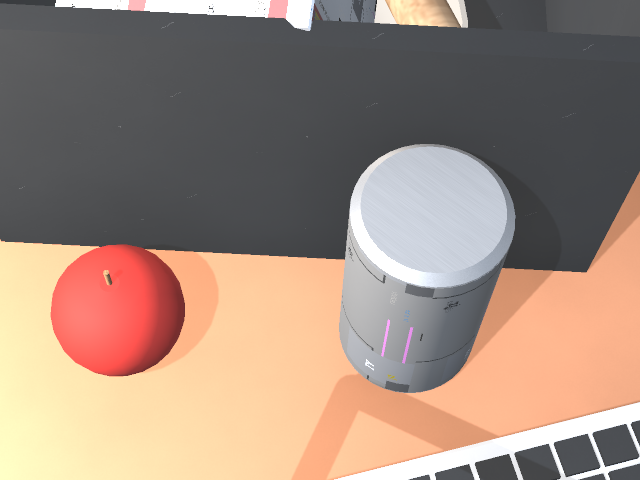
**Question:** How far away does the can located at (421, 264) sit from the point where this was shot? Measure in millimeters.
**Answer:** 413

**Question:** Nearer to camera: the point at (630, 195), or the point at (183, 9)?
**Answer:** point at (183, 9)

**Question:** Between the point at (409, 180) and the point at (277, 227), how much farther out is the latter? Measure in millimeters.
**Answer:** 94

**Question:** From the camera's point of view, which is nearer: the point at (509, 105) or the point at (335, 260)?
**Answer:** point at (509, 105)

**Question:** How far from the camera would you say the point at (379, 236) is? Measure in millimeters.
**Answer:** 418

